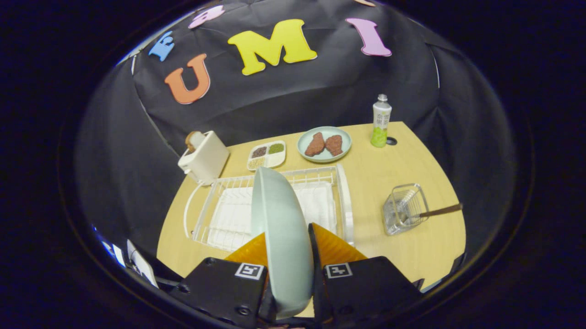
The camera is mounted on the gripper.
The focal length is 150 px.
Query: Quick one: depth of the wooden table @ <411, 164>?
1: 271 millimetres 2: 391 millimetres
Result: 2
Query: Checking: how far is the wooden table @ <411, 164> from the white toaster @ <206, 158>?
1: 757 millimetres 2: 121 millimetres 3: 223 millimetres 4: 411 millimetres
Result: 1
Query: Find the depth of the white toaster @ <206, 158>.
1: 499 millimetres 2: 311 millimetres
Result: 1
Query: Estimate how far the spot at pixel <281, 136> lies from the spot at pixel <241, 143> in the physical scene.
1: 481 millimetres 2: 260 millimetres 3: 141 millimetres
Result: 2
Query: If I'm looking through this camera, how far away is the spot at pixel <397, 238>?
1: 131 millimetres 2: 245 millimetres
Result: 2
Query: how about the spot at pixel <368, 112>, is it farther than 1300 millimetres from the camera
1: No 2: Yes
Result: 1
Query: Identify whichever of the spot at pixel <385, 206> and the spot at pixel <281, 136> lies farther from the camera.
1: the spot at pixel <385, 206> 2: the spot at pixel <281, 136>
Result: 2
Query: how far away is the spot at pixel <241, 143> from the camera in this shot
1: 822 millimetres 2: 192 millimetres 3: 312 millimetres 4: 506 millimetres
Result: 1
